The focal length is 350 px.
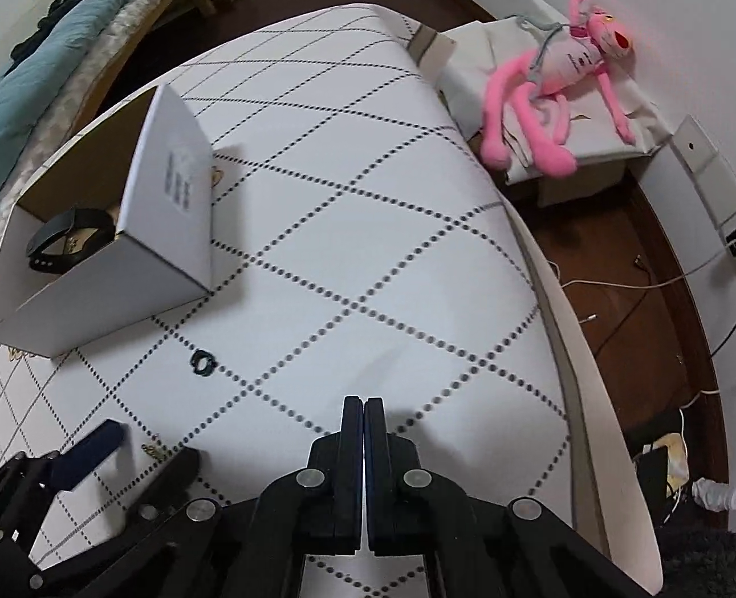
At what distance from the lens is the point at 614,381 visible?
50.9 centimetres

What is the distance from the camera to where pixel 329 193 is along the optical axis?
0.19 meters

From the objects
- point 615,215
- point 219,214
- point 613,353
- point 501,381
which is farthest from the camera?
point 615,215

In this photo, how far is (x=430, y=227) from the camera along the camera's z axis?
0.17m

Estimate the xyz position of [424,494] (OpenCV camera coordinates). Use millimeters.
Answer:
(13, 44, 70)

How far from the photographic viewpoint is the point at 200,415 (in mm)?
158

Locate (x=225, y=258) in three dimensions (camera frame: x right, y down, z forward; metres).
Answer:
(-0.080, -0.023, 0.186)

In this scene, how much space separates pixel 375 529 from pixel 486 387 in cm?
8.9

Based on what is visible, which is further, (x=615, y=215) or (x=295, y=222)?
(x=615, y=215)

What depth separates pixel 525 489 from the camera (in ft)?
0.40

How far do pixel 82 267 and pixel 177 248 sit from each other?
4.9 cm

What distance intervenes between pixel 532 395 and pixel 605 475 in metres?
0.07

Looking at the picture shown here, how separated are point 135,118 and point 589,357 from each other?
31.9cm

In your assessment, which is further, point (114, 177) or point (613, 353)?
point (613, 353)

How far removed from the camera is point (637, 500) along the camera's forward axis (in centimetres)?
12.2

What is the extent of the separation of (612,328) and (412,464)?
2.076ft

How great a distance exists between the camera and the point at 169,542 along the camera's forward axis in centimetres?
5.0

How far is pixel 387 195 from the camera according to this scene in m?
0.18

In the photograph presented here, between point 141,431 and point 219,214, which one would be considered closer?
point 141,431

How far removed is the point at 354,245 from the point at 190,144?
0.12 meters

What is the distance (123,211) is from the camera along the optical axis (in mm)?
117

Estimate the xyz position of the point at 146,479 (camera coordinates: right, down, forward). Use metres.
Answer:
(-0.125, 0.100, 0.151)

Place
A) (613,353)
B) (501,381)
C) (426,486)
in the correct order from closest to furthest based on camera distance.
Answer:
(426,486), (501,381), (613,353)
